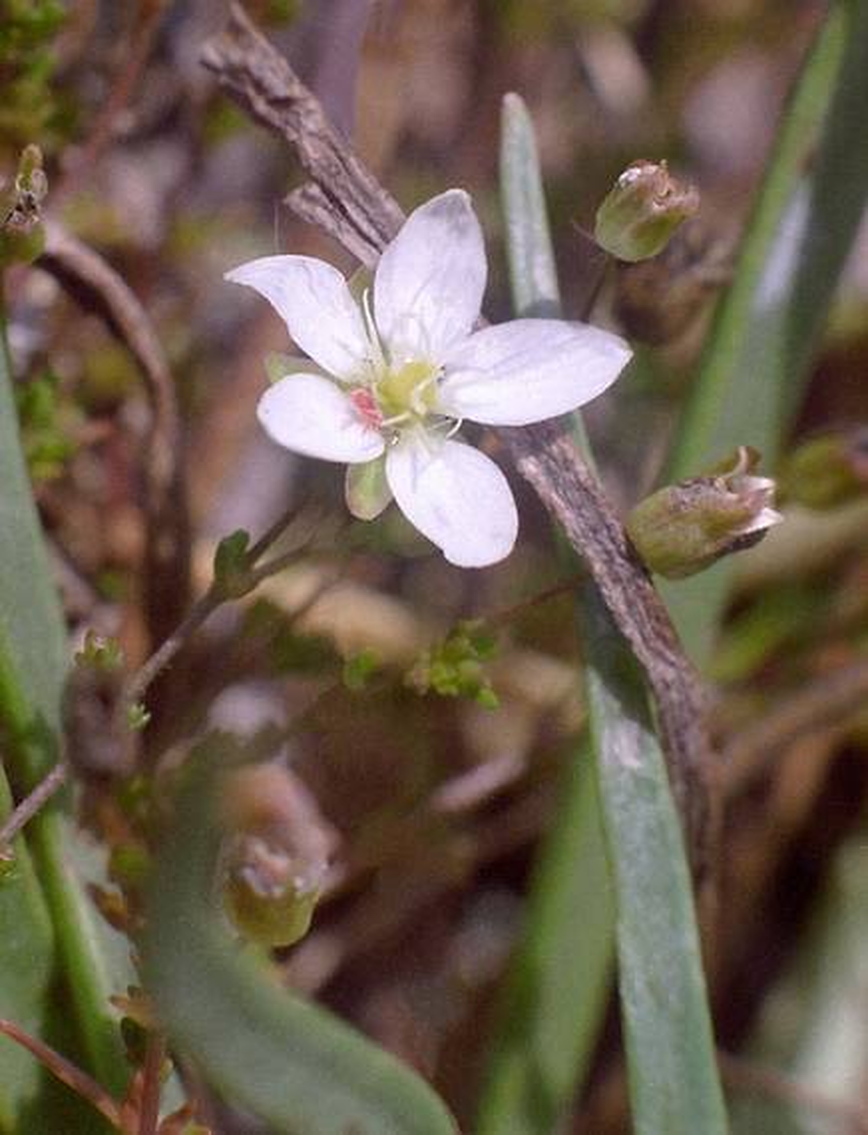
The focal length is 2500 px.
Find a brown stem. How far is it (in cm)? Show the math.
Position in the image: (162, 427)
Edge pixels: (62, 227), (186, 606)
Span in pixels = √((186 − 62)² + (606 − 227)²) = 399 px
Actual span ≈ 1.2 cm
Depth = focal length × actual span ÷ span in pixels = 2500 × 1.2 ÷ 399 = 7.5 cm
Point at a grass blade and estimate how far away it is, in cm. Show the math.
Position in the image: (556, 970)
Edge pixels: (524, 1134), (588, 747)
Span in pixels = √((588 − 524)² + (1134 − 747)²) = 392 px
Actual span ≈ 1.2 cm
Depth = focal length × actual span ÷ span in pixels = 2500 × 1.2 ÷ 392 = 7.7 cm
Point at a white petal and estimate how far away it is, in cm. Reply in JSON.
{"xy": [530, 371], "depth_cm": 6.6}
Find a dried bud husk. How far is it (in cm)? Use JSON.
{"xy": [273, 855], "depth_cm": 6.0}
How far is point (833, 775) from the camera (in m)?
0.10
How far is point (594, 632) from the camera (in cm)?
6.7
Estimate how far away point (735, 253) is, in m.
0.08
